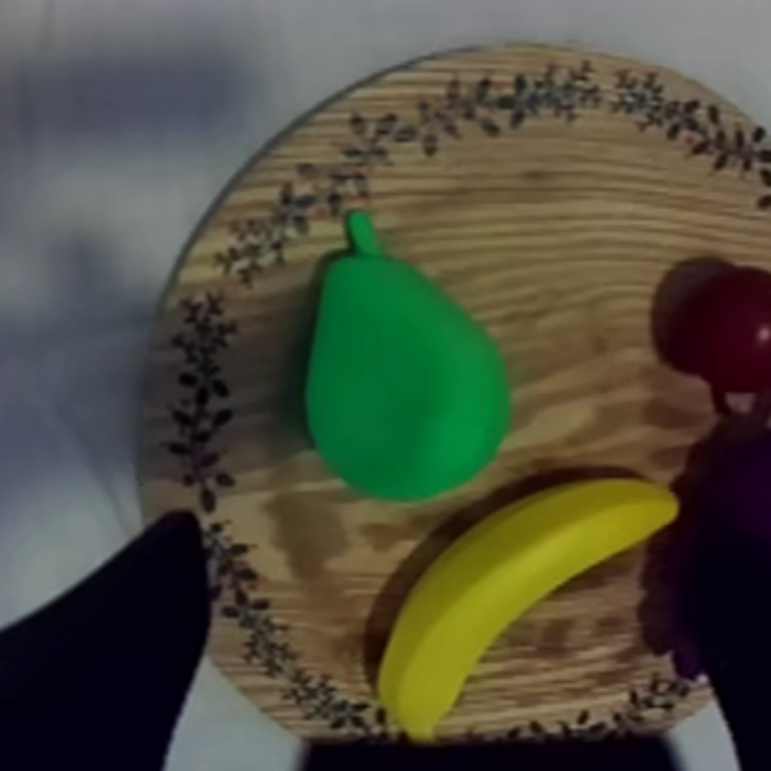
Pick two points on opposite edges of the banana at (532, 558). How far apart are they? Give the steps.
Actual size ~ 13.6 cm
Edge pixels: (380, 696), (622, 478)
Size in pixels = sqrt((622 - 380)**2 + (696 - 478)**2) = 326 px
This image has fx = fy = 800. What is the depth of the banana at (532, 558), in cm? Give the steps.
Distance from the camera = focal length * actual size / size in pixels = 800 * 13.6 / 326 = 33.4 cm
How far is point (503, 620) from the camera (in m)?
0.306
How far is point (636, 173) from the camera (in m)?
0.308
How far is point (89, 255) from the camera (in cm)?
28.0
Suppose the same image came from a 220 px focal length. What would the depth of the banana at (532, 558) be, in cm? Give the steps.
Distance from the camera = focal length * actual size / size in pixels = 220 * 13.6 / 326 = 9.2 cm
